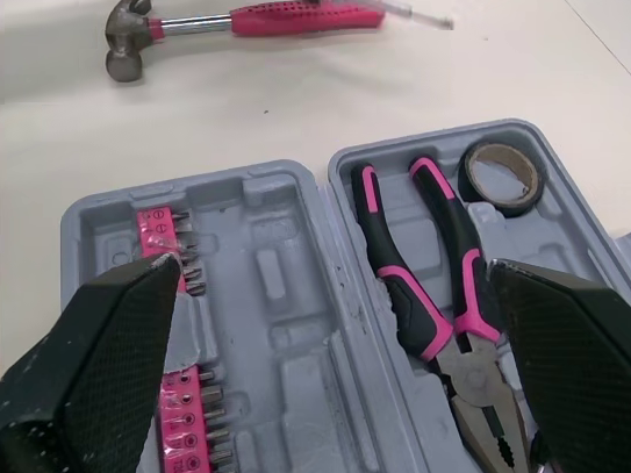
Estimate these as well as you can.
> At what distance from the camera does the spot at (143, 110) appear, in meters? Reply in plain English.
The camera sees the spot at (143, 110) at a depth of 0.26 meters.
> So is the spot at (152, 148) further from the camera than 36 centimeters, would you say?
No
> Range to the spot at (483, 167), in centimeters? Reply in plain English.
The estimated depth of the spot at (483, 167) from the camera is 24 centimeters.
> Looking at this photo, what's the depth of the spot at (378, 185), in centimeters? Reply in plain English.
Measured from the camera, the spot at (378, 185) is 22 centimeters away.
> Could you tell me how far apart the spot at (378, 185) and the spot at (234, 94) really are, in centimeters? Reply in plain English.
The segment joining the spot at (378, 185) and the spot at (234, 94) has a length of 11 centimeters.
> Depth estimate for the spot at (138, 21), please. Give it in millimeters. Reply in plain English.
From where the picture was taken, the spot at (138, 21) is about 272 millimeters away.
